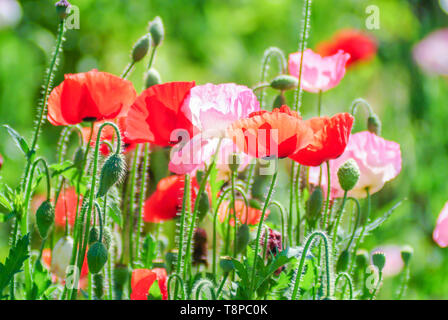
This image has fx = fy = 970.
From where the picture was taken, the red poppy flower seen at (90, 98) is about 0.643 m away.
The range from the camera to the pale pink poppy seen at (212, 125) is 0.613 m.
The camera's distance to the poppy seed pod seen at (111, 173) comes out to 0.617 m.
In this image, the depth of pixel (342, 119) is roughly 0.621 m.
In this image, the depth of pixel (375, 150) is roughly 0.717 m.
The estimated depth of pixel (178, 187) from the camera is 0.760 m.
